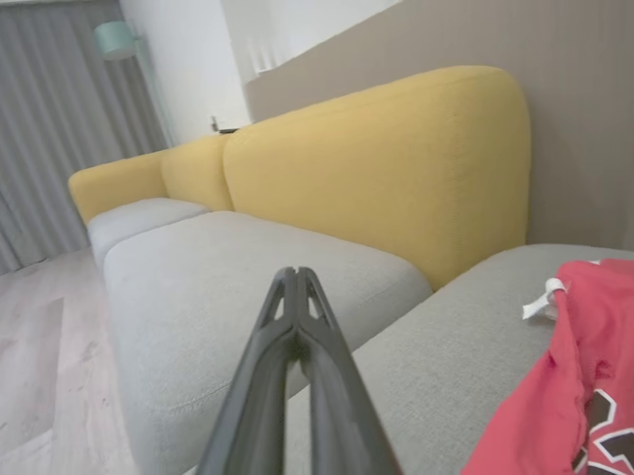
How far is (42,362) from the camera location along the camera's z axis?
110.6 cm

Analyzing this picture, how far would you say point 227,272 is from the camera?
2.207 feet

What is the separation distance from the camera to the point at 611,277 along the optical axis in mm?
329

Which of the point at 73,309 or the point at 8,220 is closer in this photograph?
the point at 73,309

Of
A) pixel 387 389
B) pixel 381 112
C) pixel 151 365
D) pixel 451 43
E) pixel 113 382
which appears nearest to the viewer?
pixel 387 389

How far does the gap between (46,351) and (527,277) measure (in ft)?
5.247

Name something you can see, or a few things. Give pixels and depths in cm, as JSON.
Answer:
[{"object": "garment", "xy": [618, 342], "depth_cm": 27.2}, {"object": "yellow backrest", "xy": [386, 158], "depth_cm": 71.0}]

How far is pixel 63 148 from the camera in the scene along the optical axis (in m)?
2.613

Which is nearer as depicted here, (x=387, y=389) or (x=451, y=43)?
(x=387, y=389)

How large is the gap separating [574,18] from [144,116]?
3241 millimetres

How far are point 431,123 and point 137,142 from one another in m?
3.104

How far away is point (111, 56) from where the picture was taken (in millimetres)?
2445

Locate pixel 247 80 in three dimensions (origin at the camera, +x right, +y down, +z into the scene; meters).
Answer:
(-0.356, -0.801, 1.656)

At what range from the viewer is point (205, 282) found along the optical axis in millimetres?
651

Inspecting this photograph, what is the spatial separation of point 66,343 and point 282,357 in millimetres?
1579

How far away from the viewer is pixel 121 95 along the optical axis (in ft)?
9.320

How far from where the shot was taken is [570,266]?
367 millimetres

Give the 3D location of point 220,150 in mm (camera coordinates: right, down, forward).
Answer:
(-437, -395, 1461)
